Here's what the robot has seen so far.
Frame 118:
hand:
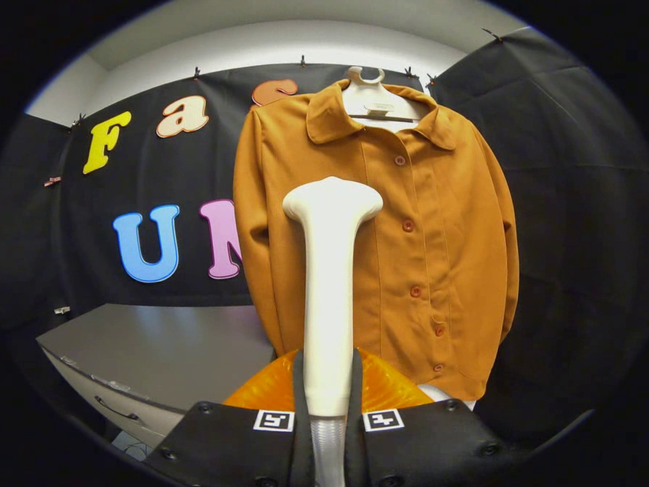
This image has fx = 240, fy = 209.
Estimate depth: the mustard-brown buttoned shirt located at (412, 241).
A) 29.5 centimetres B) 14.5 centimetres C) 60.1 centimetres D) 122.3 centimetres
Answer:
A
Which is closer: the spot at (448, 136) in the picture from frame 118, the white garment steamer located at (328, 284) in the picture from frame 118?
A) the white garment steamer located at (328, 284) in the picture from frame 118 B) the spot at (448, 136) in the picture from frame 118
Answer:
A
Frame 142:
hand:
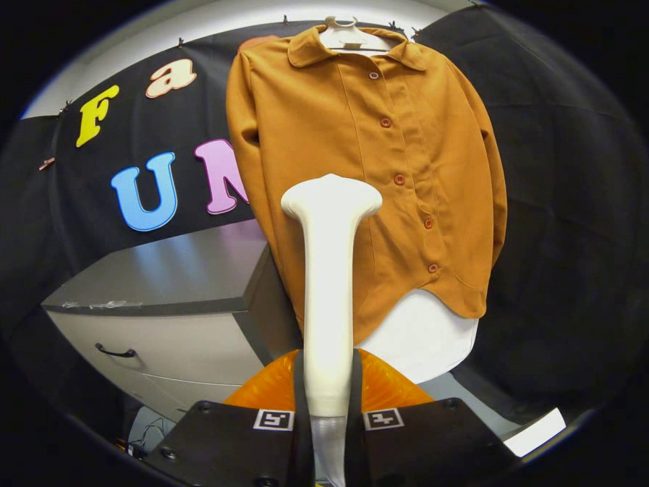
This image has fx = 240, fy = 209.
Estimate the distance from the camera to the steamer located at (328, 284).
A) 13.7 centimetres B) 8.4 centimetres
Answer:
A
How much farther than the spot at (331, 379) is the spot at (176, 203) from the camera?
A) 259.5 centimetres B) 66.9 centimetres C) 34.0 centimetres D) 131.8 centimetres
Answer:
B
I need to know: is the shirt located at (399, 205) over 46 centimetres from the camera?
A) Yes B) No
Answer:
B
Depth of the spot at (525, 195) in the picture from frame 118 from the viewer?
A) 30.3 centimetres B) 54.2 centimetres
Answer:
B
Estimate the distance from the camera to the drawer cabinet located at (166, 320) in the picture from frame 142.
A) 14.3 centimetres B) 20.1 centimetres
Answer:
B
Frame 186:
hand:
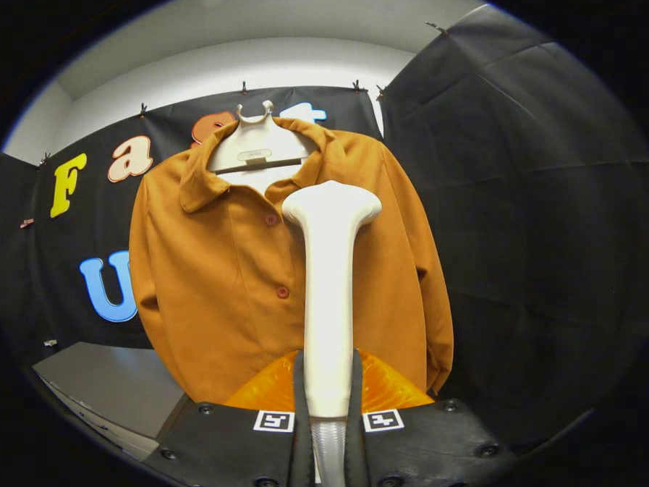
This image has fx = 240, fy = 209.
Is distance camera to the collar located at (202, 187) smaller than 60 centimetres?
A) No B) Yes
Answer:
B
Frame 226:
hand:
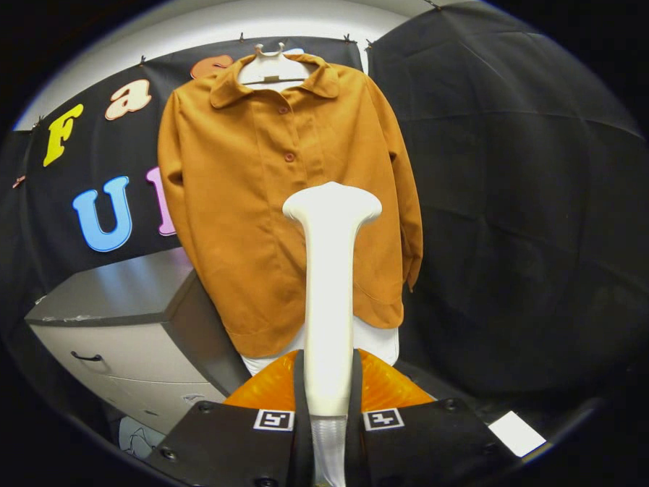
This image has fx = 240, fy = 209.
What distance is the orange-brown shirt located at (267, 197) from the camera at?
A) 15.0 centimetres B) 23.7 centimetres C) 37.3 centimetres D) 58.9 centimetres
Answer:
C
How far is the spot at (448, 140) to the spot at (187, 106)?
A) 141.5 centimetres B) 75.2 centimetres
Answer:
B
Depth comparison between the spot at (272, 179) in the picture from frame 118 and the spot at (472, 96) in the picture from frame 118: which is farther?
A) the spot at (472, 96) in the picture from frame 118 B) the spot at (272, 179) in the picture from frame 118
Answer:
A
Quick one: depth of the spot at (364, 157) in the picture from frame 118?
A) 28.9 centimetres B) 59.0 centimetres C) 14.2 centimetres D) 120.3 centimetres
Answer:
A
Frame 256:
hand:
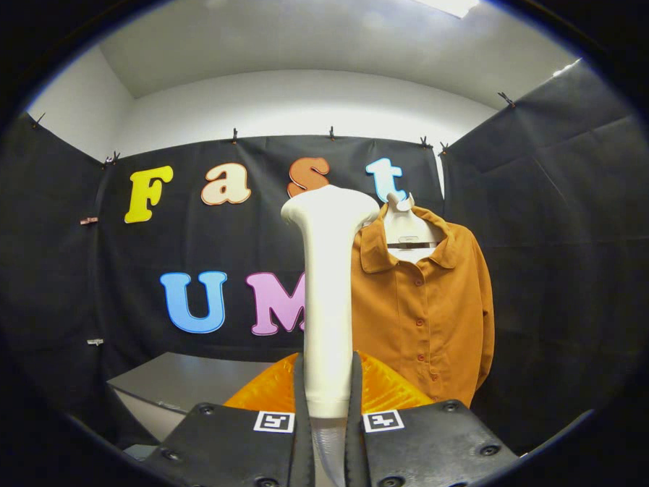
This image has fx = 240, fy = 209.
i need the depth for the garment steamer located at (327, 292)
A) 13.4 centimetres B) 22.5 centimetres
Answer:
A
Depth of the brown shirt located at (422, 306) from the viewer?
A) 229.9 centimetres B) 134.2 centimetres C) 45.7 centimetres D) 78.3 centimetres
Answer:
C
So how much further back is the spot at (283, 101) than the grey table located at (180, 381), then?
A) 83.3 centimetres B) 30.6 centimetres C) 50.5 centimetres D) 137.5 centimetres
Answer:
A
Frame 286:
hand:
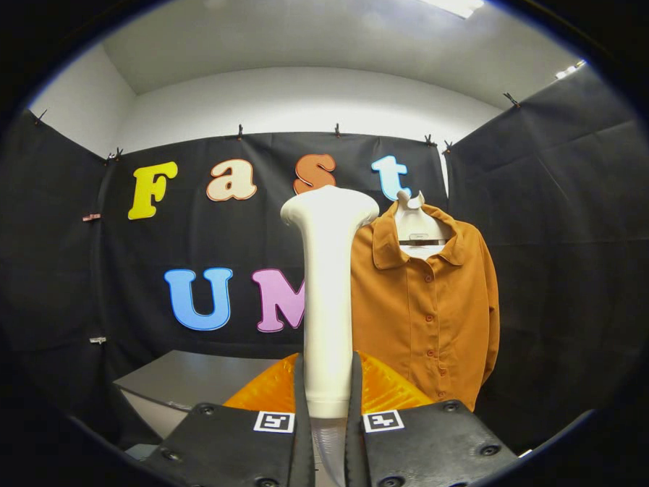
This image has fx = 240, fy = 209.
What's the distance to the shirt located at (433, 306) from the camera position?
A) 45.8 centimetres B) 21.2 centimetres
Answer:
A
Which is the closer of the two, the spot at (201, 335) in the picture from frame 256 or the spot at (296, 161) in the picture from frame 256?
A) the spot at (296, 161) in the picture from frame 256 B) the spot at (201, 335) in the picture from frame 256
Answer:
B
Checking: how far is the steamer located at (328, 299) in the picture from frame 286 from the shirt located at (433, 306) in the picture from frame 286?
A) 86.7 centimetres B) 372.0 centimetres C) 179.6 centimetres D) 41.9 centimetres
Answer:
D
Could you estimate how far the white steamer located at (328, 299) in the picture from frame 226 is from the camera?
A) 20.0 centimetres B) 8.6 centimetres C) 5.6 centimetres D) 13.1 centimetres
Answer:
D
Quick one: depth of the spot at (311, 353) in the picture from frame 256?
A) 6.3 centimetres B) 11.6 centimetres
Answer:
B
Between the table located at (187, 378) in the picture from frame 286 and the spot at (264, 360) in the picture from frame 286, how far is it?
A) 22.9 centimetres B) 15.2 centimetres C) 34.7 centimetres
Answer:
A
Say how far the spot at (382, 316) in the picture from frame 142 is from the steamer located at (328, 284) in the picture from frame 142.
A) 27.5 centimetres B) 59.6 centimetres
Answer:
A
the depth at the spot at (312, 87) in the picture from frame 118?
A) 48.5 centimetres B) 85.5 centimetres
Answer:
B
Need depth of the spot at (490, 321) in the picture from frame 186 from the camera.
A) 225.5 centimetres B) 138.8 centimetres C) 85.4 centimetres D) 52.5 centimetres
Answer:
D
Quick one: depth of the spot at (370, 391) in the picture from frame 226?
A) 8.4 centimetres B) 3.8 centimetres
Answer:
A
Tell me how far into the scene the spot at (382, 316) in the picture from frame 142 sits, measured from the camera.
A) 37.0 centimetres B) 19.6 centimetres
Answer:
A
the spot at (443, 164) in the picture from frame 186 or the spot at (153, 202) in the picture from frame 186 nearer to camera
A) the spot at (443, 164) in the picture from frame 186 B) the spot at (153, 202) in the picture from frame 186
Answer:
B
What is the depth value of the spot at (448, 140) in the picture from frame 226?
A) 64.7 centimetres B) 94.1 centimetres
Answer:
A
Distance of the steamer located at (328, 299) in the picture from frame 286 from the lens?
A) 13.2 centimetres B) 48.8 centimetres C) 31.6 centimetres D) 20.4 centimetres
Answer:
A
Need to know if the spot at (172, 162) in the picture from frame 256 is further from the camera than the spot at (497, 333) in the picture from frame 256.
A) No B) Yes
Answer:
B
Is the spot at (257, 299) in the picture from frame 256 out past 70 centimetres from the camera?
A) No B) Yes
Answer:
B
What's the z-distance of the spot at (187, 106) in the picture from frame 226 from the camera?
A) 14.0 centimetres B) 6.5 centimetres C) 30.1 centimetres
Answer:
C
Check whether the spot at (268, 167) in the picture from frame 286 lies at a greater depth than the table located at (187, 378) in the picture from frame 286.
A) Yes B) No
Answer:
A
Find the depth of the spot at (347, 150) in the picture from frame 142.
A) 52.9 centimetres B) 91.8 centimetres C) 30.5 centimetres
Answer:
C
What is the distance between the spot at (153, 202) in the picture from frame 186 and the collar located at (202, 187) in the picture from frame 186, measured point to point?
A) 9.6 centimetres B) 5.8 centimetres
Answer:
A
